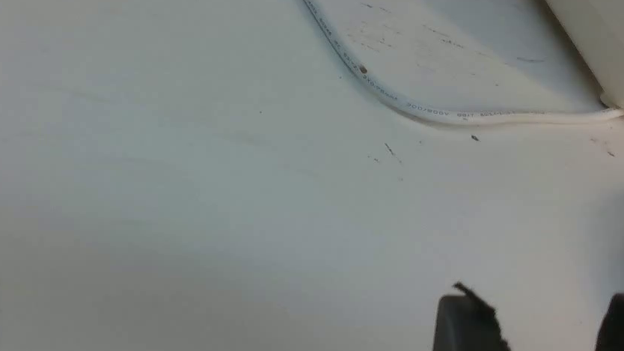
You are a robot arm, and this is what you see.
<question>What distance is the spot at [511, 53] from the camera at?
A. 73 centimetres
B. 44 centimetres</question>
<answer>B</answer>
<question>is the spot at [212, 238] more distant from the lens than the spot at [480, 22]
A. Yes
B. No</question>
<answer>B</answer>
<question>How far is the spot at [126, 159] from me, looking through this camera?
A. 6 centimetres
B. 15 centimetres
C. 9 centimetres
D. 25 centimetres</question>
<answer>D</answer>
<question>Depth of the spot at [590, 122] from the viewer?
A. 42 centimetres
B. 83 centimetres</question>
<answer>A</answer>
